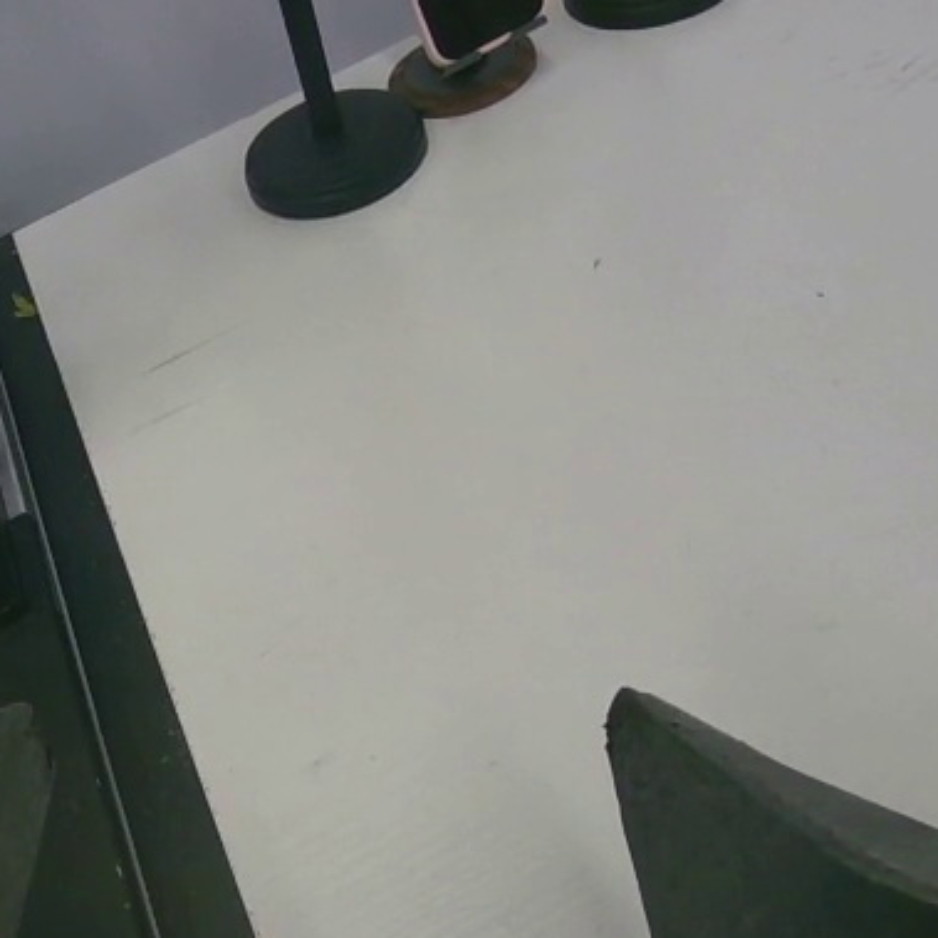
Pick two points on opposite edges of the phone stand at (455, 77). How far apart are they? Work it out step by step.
Physical size ≈ 8.8 cm
Edges: (396, 93), (535, 57)
Size in pixels = √((535 − 396)² + (93 − 57)²) = 144 px
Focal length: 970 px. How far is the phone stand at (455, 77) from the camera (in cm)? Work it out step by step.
Distance = focal length × physical size / size in pixels = 970 × 8.8 / 144 = 59.3 cm
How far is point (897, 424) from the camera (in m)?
0.379
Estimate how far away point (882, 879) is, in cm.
7.8
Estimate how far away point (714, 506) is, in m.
0.380
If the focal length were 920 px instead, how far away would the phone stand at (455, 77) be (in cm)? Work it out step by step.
Distance = focal length × physical size / size in pixels = 920 × 8.8 / 144 = 56.2 cm
